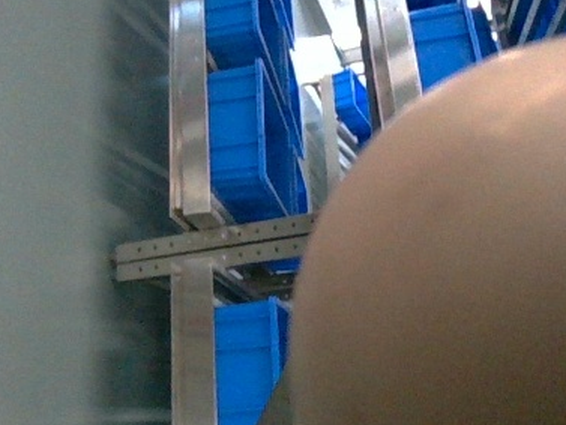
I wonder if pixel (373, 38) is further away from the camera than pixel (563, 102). Yes.
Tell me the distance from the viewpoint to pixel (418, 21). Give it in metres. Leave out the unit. 1.48
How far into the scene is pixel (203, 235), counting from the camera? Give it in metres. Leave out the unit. 1.61
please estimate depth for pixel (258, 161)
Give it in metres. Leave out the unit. 1.50
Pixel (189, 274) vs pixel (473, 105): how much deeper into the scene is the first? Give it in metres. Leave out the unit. 1.39
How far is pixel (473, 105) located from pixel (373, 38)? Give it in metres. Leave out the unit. 1.45
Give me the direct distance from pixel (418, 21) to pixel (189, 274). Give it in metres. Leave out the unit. 0.83
